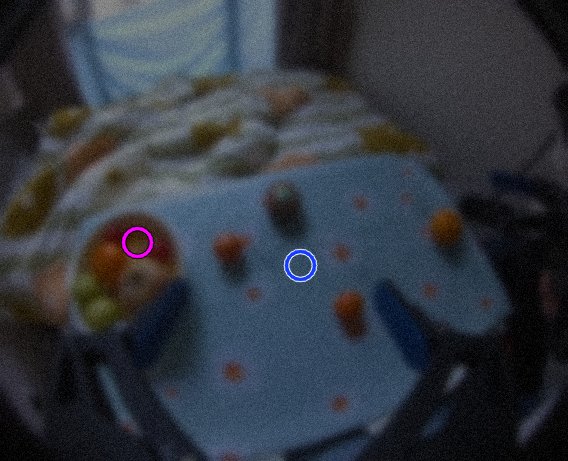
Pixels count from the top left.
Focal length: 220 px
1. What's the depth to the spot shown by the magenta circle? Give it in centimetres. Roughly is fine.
roughly 27 cm
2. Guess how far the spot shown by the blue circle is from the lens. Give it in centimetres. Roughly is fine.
roughly 28 cm
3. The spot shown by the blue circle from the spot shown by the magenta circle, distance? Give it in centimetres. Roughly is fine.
roughly 24 cm
